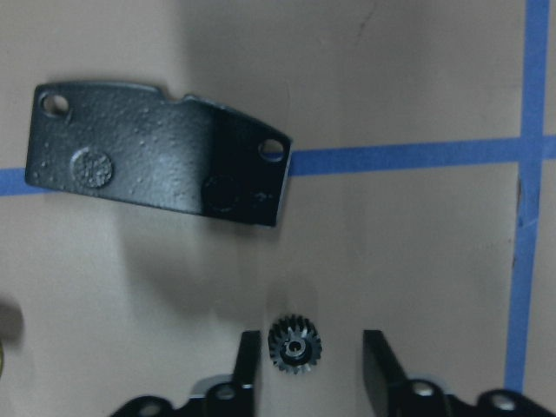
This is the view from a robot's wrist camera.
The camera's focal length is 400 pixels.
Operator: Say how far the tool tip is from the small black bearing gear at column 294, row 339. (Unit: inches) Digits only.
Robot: 0.4
